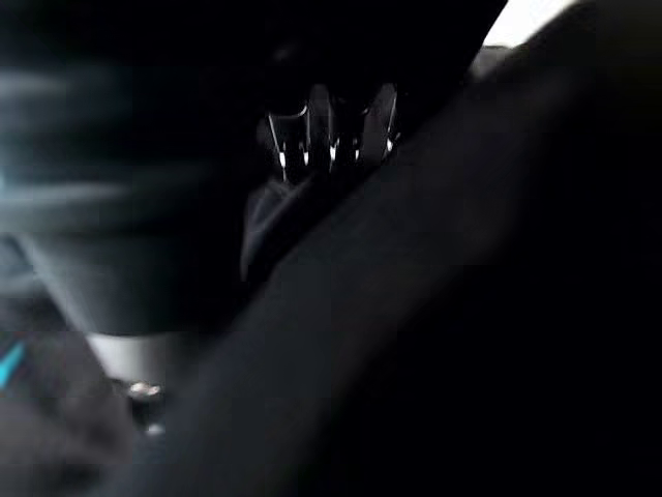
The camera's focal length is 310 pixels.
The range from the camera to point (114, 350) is 0.07 m.
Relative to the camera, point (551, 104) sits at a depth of 0.06 m.
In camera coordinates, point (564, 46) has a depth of 0.07 m.
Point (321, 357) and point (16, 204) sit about 0.06 m from each other.
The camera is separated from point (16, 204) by 0.05 m.
